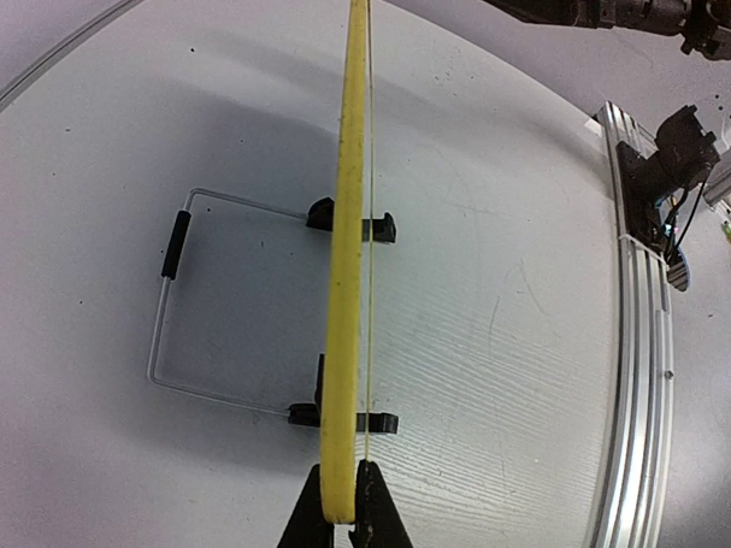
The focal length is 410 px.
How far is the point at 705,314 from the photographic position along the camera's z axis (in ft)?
1.487

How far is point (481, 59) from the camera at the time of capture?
0.544 m

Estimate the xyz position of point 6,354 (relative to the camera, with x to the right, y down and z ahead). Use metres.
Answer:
(-0.259, 0.060, 0.213)

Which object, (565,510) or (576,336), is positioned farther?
(576,336)

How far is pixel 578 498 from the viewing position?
298 millimetres

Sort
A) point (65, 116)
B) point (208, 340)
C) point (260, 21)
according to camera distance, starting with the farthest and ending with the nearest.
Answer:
point (260, 21), point (65, 116), point (208, 340)

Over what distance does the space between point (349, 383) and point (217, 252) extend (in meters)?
0.259

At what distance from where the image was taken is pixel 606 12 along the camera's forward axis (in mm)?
197

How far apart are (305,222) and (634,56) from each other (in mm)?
605

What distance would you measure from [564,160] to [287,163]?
1.212 ft

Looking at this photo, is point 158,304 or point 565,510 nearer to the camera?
point 158,304

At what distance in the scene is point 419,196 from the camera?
0.381m

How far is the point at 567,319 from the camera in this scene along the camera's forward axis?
376 millimetres

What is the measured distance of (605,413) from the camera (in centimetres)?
34.4

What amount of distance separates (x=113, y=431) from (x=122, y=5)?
1.707 feet

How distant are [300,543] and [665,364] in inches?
19.06

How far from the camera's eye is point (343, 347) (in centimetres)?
6.9

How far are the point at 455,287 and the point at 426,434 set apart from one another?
12.8cm

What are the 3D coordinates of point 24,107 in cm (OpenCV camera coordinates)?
(-34.9, -17.1, 29.5)

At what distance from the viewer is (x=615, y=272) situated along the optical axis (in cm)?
43.4

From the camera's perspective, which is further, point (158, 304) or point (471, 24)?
point (471, 24)

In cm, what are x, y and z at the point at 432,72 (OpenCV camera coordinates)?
(9.0, -26.1, 48.6)

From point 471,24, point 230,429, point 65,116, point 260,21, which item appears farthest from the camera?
point 471,24
